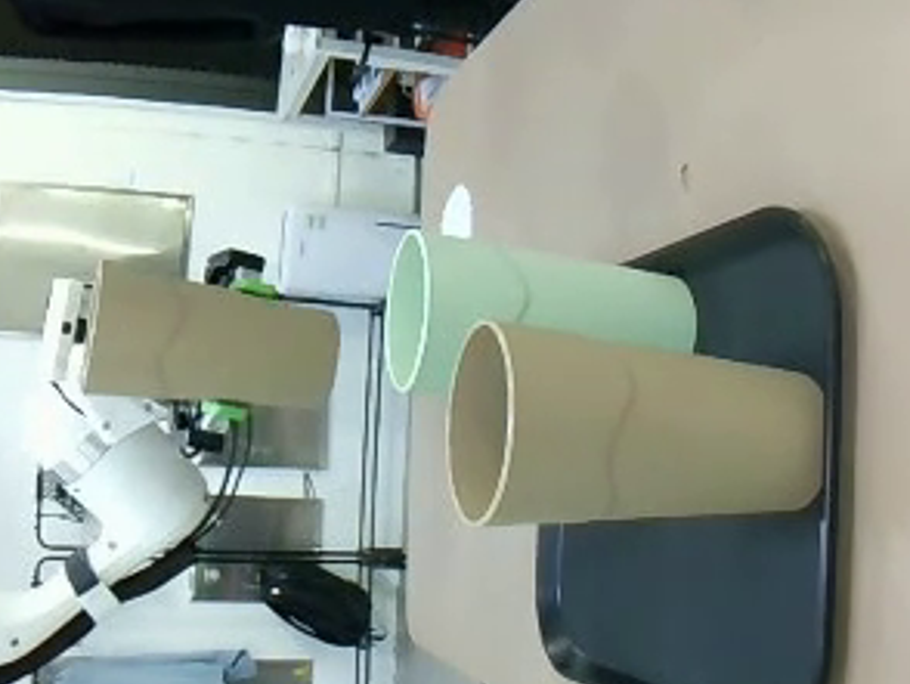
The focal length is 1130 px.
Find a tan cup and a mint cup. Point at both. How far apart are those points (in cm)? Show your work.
Tan cup: pixel (571, 428), depth ≈ 43.2 cm
Mint cup: pixel (456, 286), depth ≈ 54.6 cm
Offset across the image ≈ 9.3 cm
Depth offset = 54.6 − 43.2 = 11.4 cm
Straight-line distance = √(offset across the image² + depth offset²) = √(9.3² + 11.4²) = 14.7 cm
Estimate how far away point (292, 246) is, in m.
4.179
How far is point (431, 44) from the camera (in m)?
3.155
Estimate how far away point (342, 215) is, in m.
4.246
